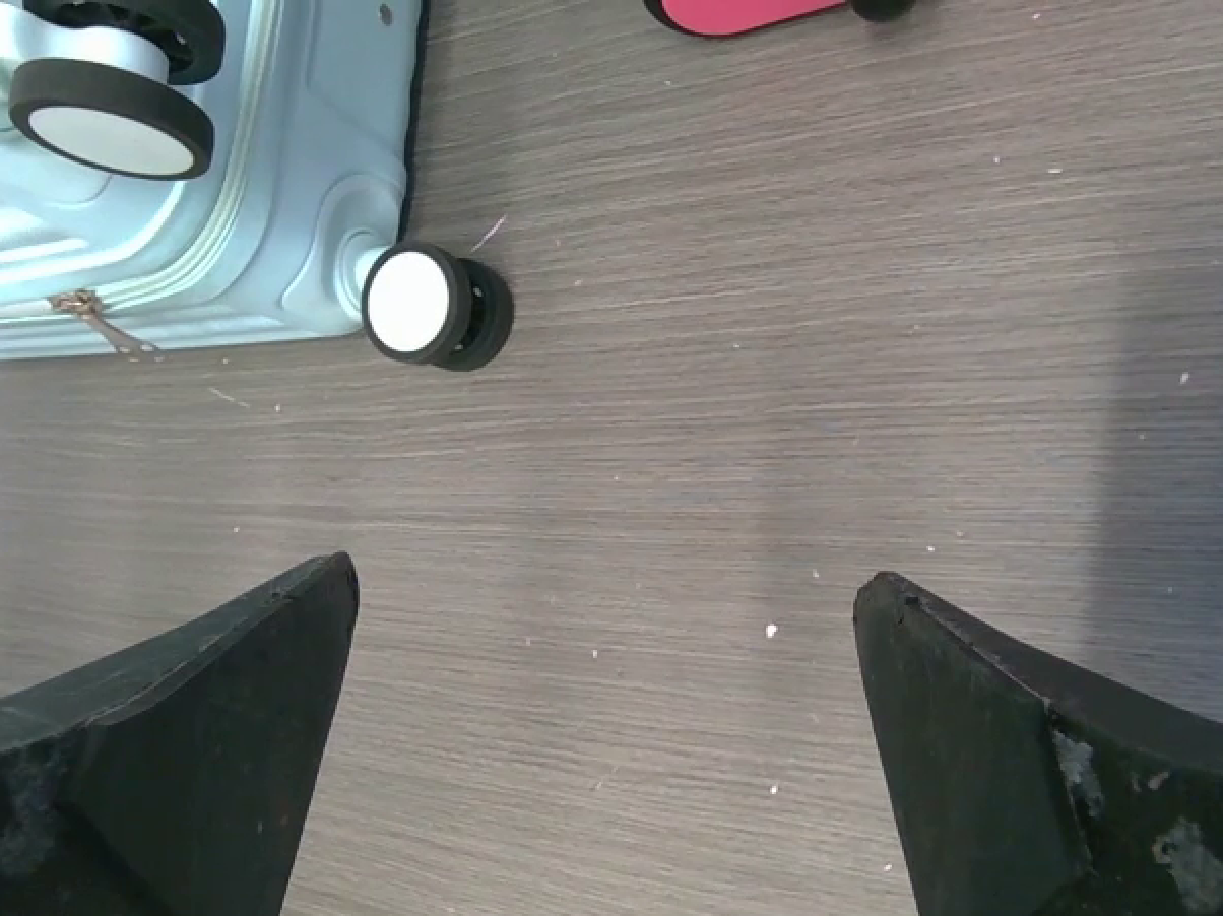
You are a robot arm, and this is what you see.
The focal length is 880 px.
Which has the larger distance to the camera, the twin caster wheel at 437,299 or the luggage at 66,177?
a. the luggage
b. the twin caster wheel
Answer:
b
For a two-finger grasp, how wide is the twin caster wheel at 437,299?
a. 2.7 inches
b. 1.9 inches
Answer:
a
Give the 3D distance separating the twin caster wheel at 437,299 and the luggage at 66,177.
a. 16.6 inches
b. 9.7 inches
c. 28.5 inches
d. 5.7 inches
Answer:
d
